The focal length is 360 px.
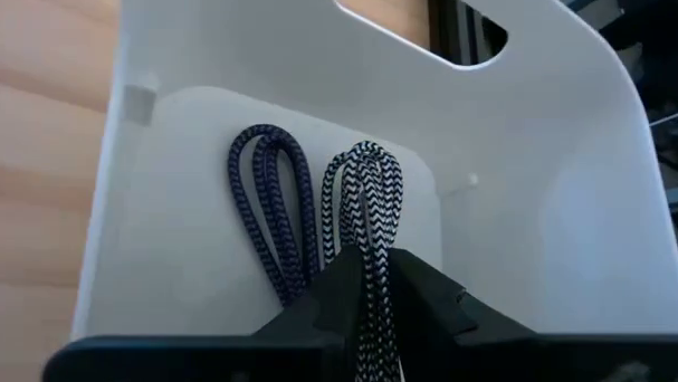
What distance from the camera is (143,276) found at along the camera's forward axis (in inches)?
4.13

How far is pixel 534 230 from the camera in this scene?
126 mm

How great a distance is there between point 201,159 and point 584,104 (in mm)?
127

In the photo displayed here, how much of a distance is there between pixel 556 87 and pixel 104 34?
0.16m

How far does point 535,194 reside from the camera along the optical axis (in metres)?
0.13

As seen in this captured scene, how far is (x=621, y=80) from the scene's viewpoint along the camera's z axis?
4.27 inches

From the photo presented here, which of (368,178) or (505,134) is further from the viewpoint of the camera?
(505,134)

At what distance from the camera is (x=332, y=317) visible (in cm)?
6.4

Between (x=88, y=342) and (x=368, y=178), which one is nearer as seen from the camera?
(x=88, y=342)

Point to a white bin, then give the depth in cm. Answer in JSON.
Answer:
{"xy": [546, 161], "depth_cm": 12.7}

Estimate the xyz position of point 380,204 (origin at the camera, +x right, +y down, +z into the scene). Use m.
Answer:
(0.013, 0.004, 0.112)

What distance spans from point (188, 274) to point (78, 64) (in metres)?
0.08

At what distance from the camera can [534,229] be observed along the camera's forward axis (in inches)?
4.95

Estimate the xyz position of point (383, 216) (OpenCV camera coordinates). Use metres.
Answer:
(0.014, 0.008, 0.110)

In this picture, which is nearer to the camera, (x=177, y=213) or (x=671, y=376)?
(x=671, y=376)

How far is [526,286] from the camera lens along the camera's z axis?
124 mm

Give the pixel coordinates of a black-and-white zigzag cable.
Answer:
(371, 206)

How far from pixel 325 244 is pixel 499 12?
0.09 m

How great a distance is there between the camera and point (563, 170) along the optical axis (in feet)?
0.40

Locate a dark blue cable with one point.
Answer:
(267,217)
